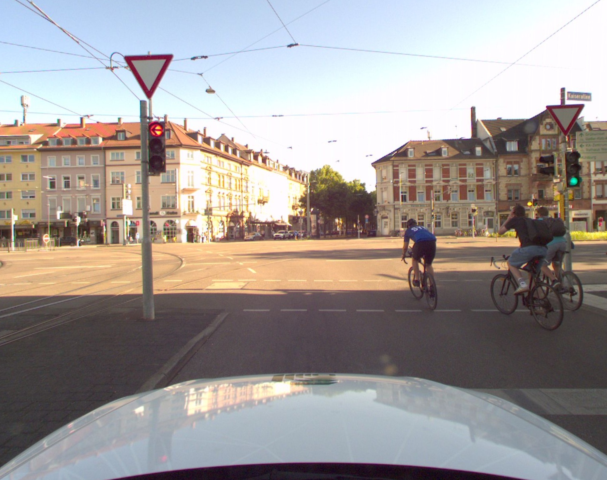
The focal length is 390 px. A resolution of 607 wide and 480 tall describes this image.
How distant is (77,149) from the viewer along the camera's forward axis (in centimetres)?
5707

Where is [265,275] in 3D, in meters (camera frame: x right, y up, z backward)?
(-1.16, -1.05, -11.87)

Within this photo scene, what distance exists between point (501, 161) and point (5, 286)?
2403 inches

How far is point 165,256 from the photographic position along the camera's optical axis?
21.7 metres

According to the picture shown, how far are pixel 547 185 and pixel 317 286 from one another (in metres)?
59.3

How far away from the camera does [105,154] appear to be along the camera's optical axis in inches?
2265

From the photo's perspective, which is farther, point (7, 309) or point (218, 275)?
point (218, 275)

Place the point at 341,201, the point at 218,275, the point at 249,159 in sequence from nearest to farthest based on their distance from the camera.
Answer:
the point at 218,275, the point at 341,201, the point at 249,159

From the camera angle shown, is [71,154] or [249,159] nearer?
[71,154]

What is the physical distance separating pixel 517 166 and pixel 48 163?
72.1m

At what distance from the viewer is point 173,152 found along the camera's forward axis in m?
57.6

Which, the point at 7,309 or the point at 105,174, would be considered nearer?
the point at 7,309

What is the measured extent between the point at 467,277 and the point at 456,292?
254cm

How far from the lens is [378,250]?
74.1 ft

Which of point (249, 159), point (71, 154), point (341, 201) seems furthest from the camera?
point (249, 159)

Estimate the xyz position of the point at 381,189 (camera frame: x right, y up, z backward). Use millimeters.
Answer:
(11827, 7597, -59104)

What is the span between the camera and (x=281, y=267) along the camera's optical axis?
46.3 feet

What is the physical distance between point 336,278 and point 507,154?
55771 millimetres

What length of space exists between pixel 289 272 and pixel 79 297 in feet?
20.1

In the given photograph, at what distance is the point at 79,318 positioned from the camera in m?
6.32

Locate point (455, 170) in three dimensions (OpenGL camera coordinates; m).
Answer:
(22.44, 10.18, -57.53)

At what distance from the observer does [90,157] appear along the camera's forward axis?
2265 inches

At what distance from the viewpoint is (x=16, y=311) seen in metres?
7.14
